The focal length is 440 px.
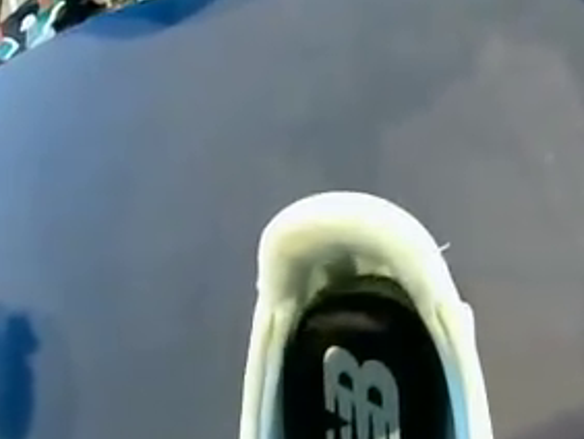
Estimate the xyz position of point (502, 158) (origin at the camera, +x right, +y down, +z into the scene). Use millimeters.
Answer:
(116, -40, 230)

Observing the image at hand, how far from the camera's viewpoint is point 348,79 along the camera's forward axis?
0.912ft

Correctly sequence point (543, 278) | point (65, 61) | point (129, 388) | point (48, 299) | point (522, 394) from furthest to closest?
1. point (65, 61)
2. point (48, 299)
3. point (129, 388)
4. point (543, 278)
5. point (522, 394)

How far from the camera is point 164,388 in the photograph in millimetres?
217

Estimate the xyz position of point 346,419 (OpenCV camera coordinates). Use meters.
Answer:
(0.019, 0.074, 0.149)

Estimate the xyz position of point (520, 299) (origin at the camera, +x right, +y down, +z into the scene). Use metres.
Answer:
(0.113, 0.036, 0.193)

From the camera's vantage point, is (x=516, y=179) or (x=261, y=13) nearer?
(x=516, y=179)

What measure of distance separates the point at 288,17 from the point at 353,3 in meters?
0.05

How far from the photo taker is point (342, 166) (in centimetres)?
24.8

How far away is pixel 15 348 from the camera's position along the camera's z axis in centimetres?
25.6

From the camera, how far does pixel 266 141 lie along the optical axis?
10.57 inches

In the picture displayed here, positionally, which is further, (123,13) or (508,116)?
(123,13)

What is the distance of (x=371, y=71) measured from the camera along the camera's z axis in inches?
10.93

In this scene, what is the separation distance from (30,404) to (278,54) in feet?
0.94

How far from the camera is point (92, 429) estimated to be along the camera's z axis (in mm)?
217

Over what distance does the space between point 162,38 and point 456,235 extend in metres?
0.29

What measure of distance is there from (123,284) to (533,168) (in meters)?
0.25

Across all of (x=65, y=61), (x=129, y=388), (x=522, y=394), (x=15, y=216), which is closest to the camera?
(x=522, y=394)

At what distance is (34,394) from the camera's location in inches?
9.34

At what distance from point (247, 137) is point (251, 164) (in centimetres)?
2.2

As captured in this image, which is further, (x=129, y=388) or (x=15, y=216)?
(x=15, y=216)

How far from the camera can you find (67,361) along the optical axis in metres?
0.24

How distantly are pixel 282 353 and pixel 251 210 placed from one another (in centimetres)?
13.0
